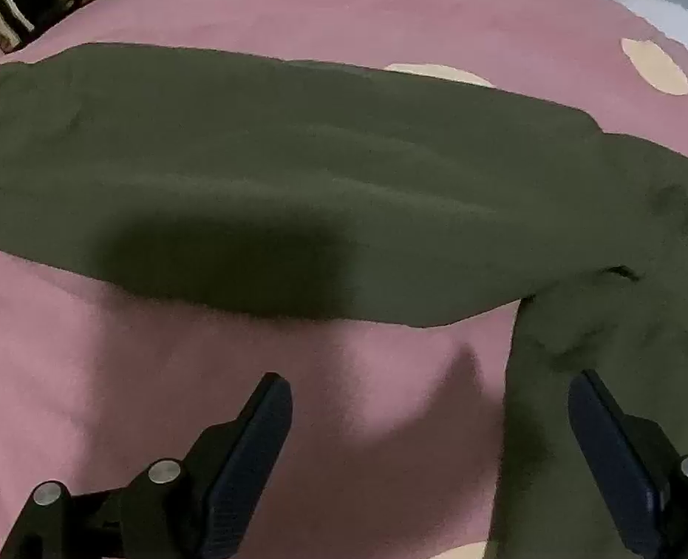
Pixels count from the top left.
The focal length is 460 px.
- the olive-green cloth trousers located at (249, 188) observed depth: 18 centimetres
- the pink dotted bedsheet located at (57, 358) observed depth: 14 centimetres
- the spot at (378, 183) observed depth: 20 centimetres
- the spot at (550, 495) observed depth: 14 centimetres
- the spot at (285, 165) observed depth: 20 centimetres
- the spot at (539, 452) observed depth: 15 centimetres
